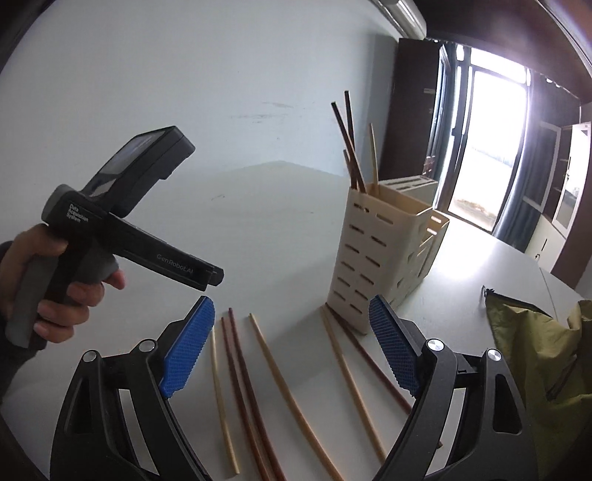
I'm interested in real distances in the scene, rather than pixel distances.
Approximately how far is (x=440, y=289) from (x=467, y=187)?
2.886m

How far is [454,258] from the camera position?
43.4cm

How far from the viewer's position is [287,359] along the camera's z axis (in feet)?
0.801

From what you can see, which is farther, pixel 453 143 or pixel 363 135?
pixel 453 143

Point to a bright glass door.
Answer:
(492, 147)

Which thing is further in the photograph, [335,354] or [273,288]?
[273,288]

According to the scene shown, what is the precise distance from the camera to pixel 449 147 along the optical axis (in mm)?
2177

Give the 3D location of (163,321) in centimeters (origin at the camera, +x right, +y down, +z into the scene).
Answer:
(-18.0, 10.8, 25.8)

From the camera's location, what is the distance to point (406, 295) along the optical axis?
0.327 meters

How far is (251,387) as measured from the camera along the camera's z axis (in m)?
0.206

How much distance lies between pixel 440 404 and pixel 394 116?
2250mm

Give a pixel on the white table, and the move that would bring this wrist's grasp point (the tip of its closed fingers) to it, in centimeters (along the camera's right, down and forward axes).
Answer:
(269, 229), offset (-5.9, -6.3, 36.8)

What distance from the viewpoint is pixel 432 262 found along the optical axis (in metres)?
0.339

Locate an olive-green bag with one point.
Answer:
[536,355]

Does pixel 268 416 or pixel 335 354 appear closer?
pixel 268 416

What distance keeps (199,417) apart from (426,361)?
0.223 meters

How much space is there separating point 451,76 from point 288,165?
8.357 feet

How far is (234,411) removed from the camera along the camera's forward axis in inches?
6.99

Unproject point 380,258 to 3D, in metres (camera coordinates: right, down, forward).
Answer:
(0.084, 0.017, 0.219)

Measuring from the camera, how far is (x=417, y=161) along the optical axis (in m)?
1.778

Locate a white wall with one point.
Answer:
(184,92)

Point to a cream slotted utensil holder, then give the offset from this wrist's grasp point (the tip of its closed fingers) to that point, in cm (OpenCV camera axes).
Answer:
[374, 259], offset (7.8, -1.9, 9.4)
